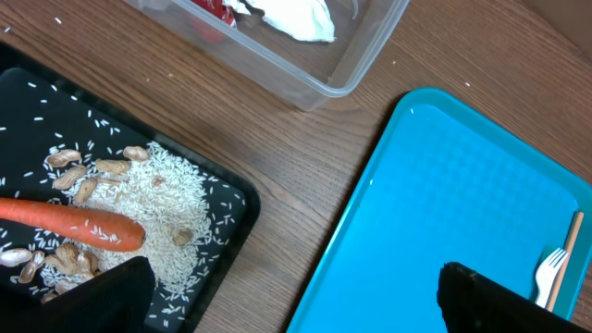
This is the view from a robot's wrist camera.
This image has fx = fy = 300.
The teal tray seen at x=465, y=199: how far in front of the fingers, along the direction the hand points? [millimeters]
About 229 mm, forward only.
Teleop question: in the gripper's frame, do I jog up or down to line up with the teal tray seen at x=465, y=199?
It's down.
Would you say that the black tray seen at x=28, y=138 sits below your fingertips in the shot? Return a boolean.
False.
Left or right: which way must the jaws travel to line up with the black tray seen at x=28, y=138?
Looks like left.
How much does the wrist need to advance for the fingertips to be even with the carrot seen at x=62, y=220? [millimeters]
Roughly 134 mm.
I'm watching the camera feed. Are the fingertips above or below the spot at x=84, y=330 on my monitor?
The fingertips appear above the spot at x=84, y=330 in the image.
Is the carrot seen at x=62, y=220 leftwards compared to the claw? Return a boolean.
true
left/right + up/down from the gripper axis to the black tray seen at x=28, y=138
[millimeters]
You'd move 241 mm left and 21 mm down.
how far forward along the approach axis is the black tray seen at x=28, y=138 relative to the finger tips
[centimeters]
Roughly 17.9 cm ahead of the tips.
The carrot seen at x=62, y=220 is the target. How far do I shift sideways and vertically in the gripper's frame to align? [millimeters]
It's 198 mm left and 78 mm down in the gripper's frame.
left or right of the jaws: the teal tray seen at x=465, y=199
The answer is right.
